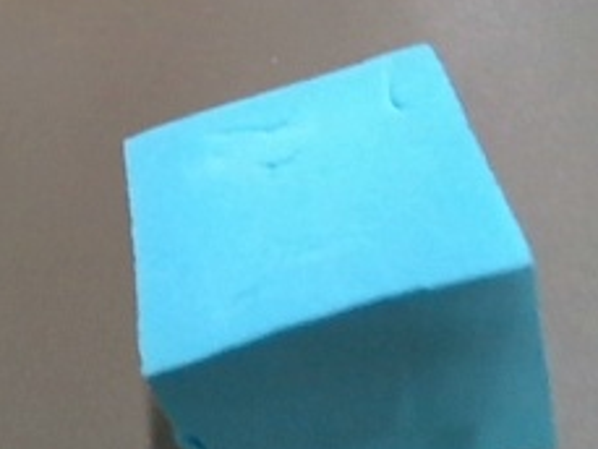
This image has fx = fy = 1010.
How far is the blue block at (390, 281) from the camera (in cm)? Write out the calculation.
Real size ≈ 6.3 cm
Edges: (142, 359), (524, 240)
Apparent size = √((524 - 142)² + (359 - 240)²) = 400 px
Depth = focal length × real size / apparent size = 1010 × 6.3 / 400 = 15.9 cm
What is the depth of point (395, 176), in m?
0.175
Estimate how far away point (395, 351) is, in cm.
16.3
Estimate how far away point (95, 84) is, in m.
0.316
